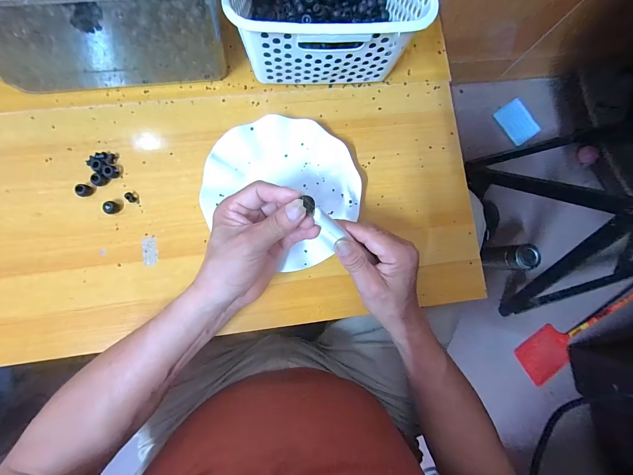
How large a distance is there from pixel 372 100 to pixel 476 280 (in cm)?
27.4

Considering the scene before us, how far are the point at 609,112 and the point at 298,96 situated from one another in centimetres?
101.2

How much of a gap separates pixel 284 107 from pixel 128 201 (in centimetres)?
22.7

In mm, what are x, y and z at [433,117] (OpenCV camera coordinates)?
(158, -162, 393)

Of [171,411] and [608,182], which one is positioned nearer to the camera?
[171,411]

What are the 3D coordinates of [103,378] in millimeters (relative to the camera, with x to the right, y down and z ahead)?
(-191, 126, 262)

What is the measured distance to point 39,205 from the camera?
0.346 m

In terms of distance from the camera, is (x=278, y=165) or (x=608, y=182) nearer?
(x=278, y=165)

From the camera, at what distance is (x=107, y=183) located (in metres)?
0.353

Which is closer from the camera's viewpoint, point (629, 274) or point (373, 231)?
point (373, 231)

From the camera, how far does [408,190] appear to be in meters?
0.382

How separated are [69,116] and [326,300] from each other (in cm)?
39.0

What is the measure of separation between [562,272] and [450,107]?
0.515 m

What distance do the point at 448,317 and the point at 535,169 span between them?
0.805 meters

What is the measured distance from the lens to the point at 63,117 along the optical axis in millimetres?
358

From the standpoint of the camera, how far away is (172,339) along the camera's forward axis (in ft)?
0.874

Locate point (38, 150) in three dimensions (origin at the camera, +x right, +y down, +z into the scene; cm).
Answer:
(-33.3, -10.5, 35.0)

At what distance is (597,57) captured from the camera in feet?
2.740

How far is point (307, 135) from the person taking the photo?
1.180 ft

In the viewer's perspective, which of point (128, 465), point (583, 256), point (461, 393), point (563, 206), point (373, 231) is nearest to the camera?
point (373, 231)

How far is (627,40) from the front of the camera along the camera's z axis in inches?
30.41

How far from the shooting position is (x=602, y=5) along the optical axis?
2.746ft

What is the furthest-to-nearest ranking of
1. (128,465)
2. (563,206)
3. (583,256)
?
(563,206) → (583,256) → (128,465)
